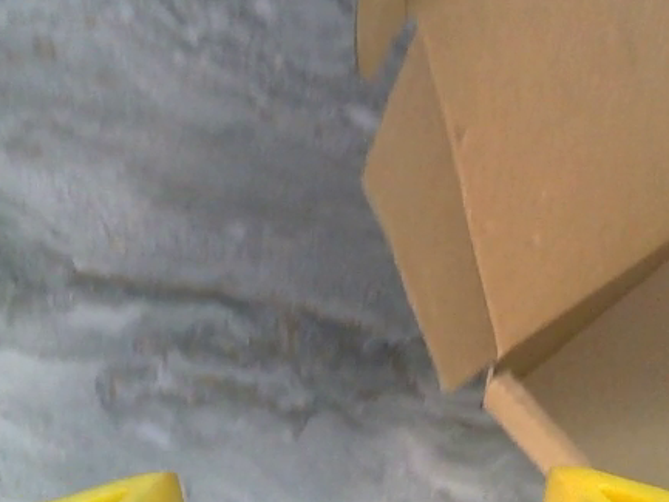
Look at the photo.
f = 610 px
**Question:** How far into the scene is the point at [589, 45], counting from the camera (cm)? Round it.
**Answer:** Roughly 19cm from the viewpoint.

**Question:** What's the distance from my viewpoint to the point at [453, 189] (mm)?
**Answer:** It's about 186mm away.

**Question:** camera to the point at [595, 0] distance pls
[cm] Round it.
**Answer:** 18cm or so.

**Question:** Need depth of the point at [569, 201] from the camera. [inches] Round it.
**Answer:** Maybe 9in.

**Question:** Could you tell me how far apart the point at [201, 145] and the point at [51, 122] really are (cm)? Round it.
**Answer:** 9cm

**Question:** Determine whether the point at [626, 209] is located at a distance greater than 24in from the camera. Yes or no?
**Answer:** no

